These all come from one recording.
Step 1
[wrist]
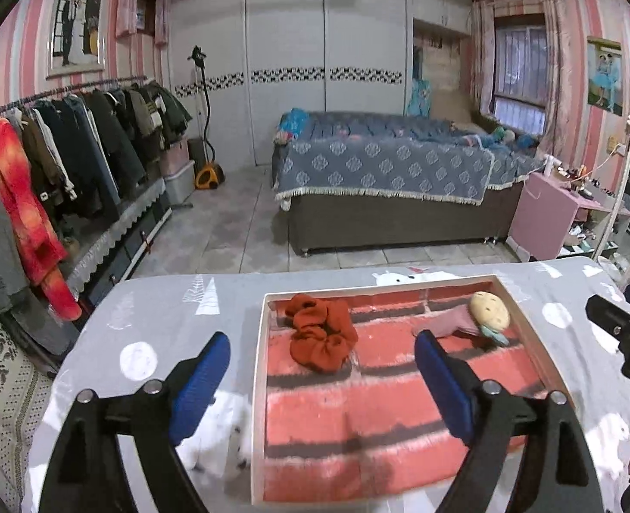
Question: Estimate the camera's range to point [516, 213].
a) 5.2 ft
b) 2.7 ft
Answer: a) 5.2 ft

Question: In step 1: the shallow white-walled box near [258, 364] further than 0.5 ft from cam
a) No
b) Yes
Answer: b) Yes

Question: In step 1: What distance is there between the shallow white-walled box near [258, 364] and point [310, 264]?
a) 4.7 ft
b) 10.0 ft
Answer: a) 4.7 ft

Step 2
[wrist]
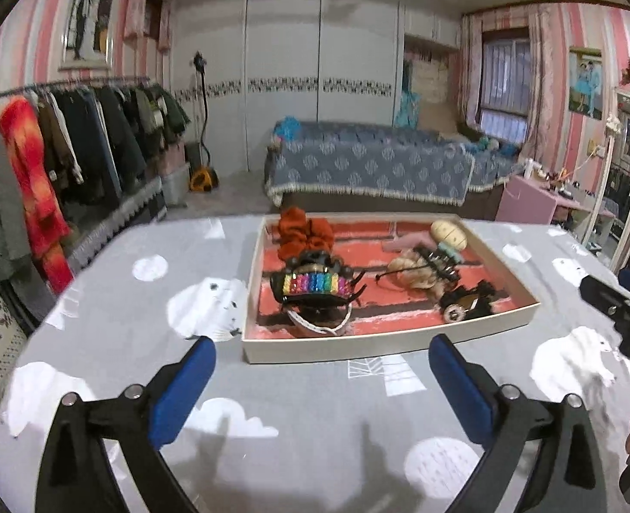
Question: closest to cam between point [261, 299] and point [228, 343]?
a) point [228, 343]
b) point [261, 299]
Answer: a) point [228, 343]

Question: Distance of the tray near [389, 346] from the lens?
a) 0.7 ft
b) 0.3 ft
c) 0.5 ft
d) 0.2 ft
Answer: a) 0.7 ft

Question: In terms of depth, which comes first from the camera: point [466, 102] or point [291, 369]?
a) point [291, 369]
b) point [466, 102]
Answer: a) point [291, 369]

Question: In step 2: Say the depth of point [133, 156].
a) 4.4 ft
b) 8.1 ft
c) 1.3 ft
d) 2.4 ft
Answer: a) 4.4 ft

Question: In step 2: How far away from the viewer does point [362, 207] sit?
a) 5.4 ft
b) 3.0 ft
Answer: a) 5.4 ft

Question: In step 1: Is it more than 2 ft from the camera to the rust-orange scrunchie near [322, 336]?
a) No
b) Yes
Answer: a) No

